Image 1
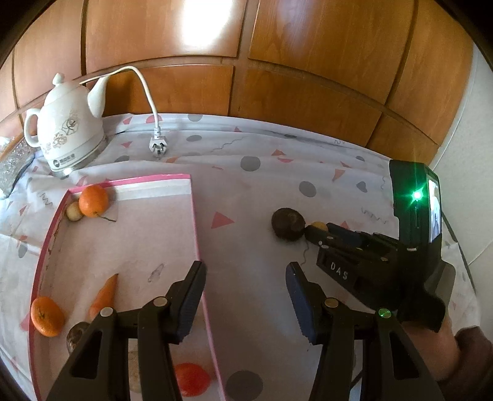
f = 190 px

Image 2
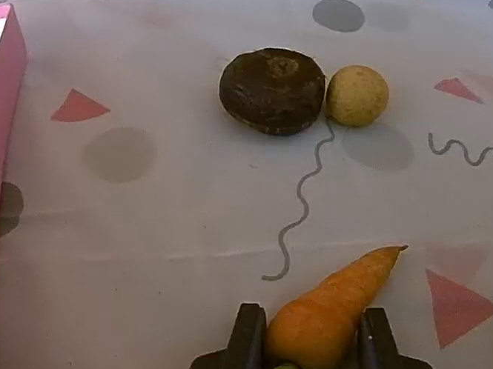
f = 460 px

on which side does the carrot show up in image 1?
left
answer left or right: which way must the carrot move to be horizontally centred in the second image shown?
left
